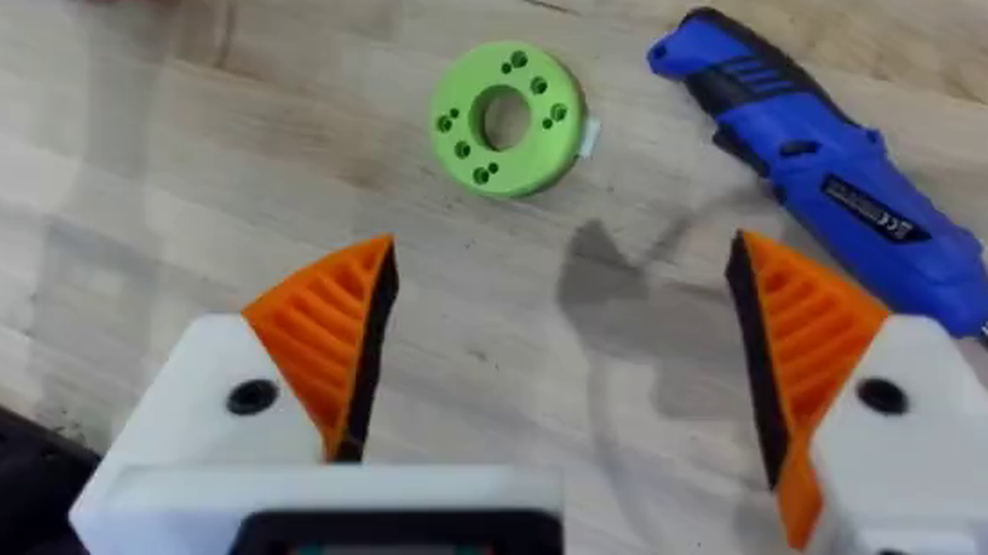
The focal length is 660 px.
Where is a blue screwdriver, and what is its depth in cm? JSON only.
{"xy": [899, 246], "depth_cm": 29.8}
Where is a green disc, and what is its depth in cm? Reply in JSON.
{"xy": [503, 67], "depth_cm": 37.5}
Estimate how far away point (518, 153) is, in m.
0.37
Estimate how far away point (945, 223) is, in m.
0.30
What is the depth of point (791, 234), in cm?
35.4
